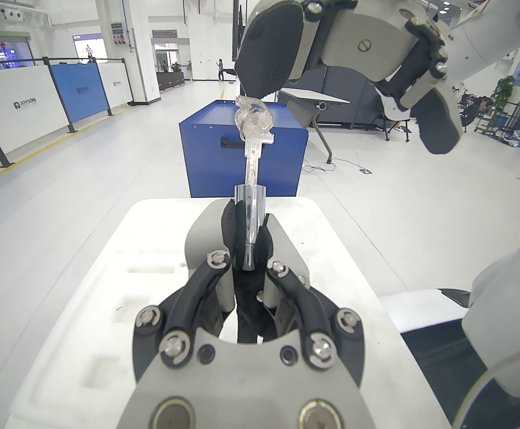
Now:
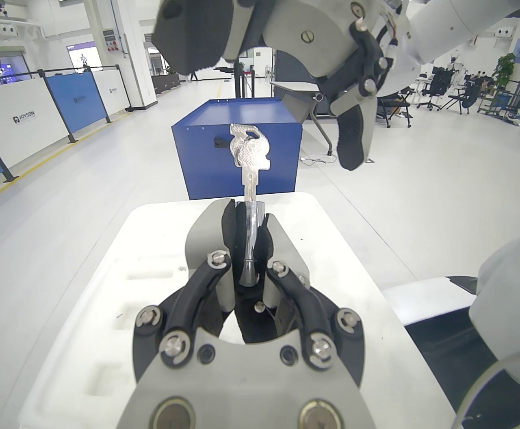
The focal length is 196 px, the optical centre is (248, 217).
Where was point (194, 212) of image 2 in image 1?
[195, 210]
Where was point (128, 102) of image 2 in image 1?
[131, 97]
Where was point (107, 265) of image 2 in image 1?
[106, 257]
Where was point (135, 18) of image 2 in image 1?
[144, 14]
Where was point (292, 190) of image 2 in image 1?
[294, 194]
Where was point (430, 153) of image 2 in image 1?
[427, 168]
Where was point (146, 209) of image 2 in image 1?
[147, 204]
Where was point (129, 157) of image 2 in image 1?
[129, 151]
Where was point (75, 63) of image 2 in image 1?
[80, 54]
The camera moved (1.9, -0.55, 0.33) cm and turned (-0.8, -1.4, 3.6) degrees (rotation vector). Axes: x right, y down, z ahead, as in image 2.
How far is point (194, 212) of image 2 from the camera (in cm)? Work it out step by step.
In image 1: (195, 210)
Lens distortion: small
Corrected for the turn = (195, 210) rotated by (0.8, 1.4, -3.6) degrees = (200, 210)
Disparity in x = 200 - 194 = 6 px, too small to triangulate
Depth ~ 59.7 cm
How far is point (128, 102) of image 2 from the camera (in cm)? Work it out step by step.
In image 1: (131, 97)
Lens distortion: too large to triangulate
Depth ~ 502.4 cm
